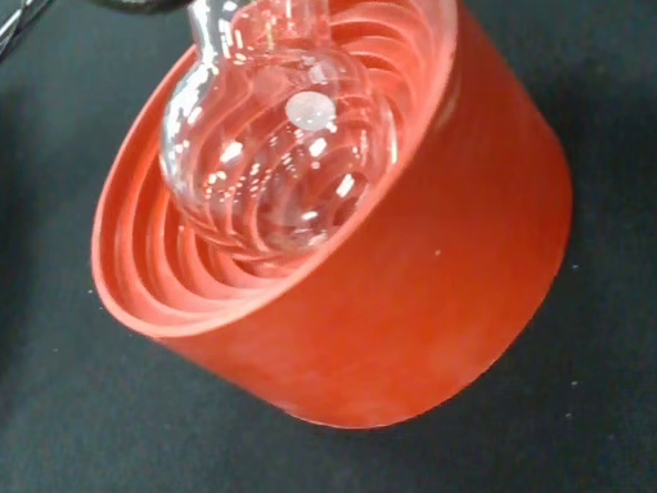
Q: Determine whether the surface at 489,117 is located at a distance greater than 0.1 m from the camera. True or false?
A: true
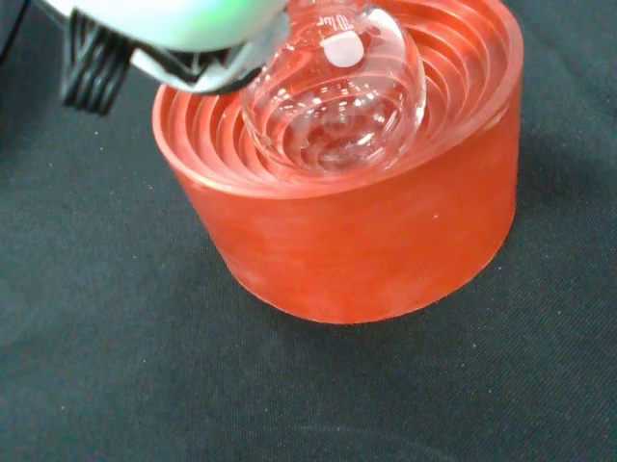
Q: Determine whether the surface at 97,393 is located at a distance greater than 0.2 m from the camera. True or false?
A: false
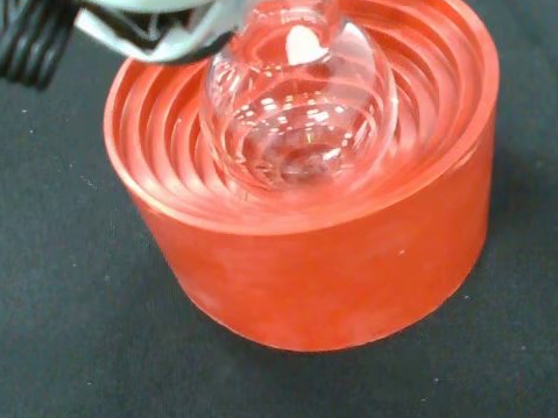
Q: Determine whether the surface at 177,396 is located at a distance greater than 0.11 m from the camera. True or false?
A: true
